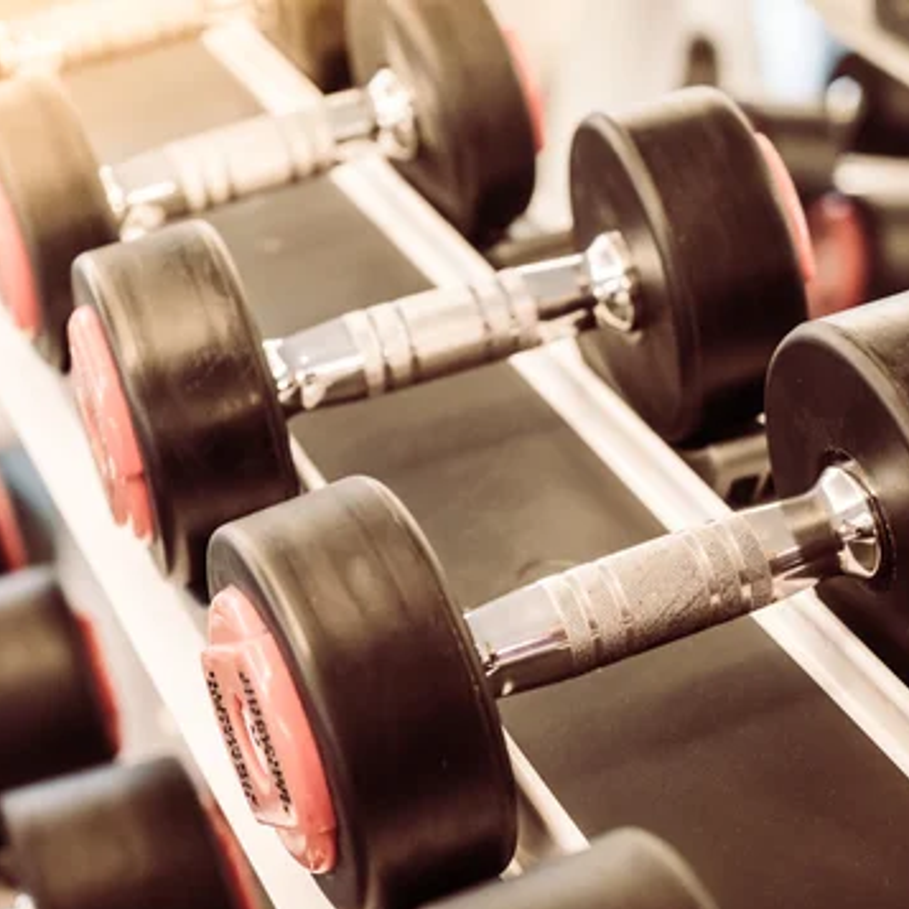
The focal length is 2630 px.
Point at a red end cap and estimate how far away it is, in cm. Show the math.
Position in the image: (268, 732)
Edge pixels: (220, 591), (319, 872)
Size in pixels = sqrt((319 - 220)^2 + (872 - 591)^2) = 298 px
Physical size ≈ 9.1 cm
Distance from the camera = focal length * physical size / size in pixels = 2630 * 9.1 / 298 = 80.3 cm
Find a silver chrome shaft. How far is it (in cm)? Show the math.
Position in the image: (676, 584)
Edge pixels: (482, 655), (874, 513)
Size in pixels = sqrt((874 - 482)^2 + (655 - 513)^2) = 417 px
Physical size ≈ 13.3 cm
Distance from the camera = focal length * physical size / size in pixels = 2630 * 13.3 / 417 = 83.9 cm
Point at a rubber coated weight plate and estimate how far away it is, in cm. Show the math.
Position in the image: (378, 693)
Edge pixels: (311, 495), (449, 887)
Size in pixels = sqrt((449 - 311)^2 + (887 - 495)^2) = 416 px
Physical size ≈ 12.4 cm
Distance from the camera = focal length * physical size / size in pixels = 2630 * 12.4 / 416 = 78.4 cm
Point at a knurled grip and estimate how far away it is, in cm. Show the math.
Position in the image: (660, 591)
Edge pixels: (563, 625), (765, 556)
Size in pixels = sqrt((765 - 563)^2 + (625 - 556)^2) = 213 px
Physical size ≈ 6.8 cm
Distance from the camera = focal length * physical size / size in pixels = 2630 * 6.8 / 213 = 84.0 cm
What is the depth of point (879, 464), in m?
0.84
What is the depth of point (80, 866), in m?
1.00
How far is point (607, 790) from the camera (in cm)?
86.7
